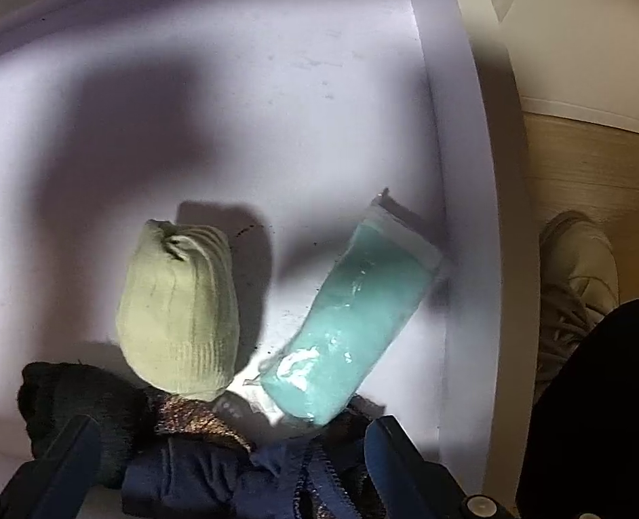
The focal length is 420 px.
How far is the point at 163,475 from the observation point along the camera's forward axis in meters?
0.17

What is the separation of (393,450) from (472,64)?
139mm

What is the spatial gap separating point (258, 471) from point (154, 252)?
111mm

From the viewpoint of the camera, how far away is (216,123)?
8.48 inches

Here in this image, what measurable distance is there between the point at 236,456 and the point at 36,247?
17.7 centimetres

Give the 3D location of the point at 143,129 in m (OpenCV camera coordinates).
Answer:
(-0.098, -0.077, 0.217)

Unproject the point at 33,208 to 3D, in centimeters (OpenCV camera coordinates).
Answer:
(-17.8, -3.7, 21.8)

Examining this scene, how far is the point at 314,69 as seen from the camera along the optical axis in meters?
0.21

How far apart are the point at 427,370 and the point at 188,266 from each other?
0.13m

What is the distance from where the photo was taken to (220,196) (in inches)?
8.43

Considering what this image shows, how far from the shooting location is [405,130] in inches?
8.37

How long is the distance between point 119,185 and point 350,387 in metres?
0.17

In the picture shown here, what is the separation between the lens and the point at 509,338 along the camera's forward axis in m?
0.14

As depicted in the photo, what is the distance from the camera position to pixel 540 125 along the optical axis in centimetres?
32.3

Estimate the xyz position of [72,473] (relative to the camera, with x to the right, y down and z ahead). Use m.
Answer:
(-0.057, 0.051, 0.076)

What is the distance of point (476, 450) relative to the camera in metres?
0.15

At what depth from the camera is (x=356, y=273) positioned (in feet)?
0.60

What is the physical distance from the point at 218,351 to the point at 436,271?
10.7 centimetres
